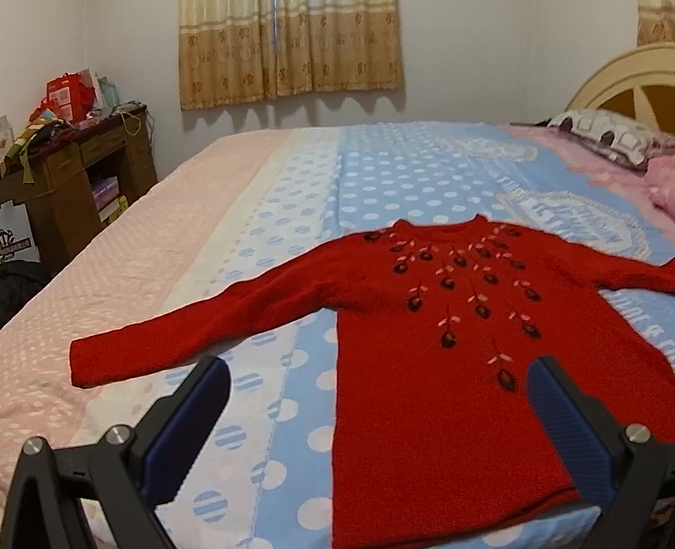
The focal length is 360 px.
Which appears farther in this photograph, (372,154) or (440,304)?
(372,154)

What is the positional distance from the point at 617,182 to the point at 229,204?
1045 millimetres

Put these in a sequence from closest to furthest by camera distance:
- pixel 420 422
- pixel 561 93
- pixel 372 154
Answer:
pixel 420 422 < pixel 372 154 < pixel 561 93

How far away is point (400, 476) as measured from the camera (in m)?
0.23

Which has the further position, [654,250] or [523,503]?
[654,250]

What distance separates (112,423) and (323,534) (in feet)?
0.79

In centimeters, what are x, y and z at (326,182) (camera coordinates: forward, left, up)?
(83.4, 2.9, 22.1)

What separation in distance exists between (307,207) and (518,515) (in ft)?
2.15

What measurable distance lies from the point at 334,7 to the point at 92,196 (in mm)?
1806

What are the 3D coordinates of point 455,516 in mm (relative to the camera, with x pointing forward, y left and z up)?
(193, -75, -168)

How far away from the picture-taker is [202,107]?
6.889ft

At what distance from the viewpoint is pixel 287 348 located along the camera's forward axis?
0.40 metres

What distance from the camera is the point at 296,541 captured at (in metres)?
0.20

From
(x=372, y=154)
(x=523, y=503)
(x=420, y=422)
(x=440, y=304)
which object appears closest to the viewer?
(x=523, y=503)

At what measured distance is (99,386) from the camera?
33.4 centimetres

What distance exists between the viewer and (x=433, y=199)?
715 mm

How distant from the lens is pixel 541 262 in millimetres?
474

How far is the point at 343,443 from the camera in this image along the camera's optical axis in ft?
0.89

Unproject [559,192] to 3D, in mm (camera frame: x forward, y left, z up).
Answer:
(719, -532, 197)

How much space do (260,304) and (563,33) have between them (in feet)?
7.39

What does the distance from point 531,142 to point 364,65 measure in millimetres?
1304

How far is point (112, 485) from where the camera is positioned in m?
0.05

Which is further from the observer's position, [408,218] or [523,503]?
[408,218]
